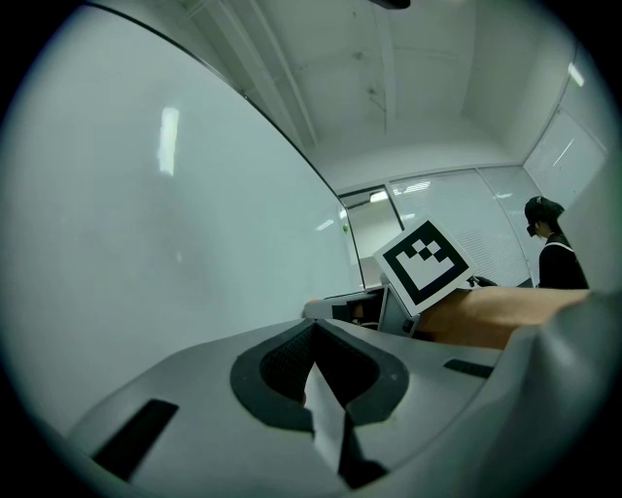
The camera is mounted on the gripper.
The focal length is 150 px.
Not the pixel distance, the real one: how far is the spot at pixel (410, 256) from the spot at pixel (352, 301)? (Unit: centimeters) 7.2
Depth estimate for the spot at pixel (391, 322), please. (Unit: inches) 4.2
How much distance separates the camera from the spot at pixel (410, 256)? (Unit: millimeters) 107
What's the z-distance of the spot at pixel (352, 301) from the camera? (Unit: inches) 5.7
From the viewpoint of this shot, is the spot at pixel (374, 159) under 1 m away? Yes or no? no
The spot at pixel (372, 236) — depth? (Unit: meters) 2.719
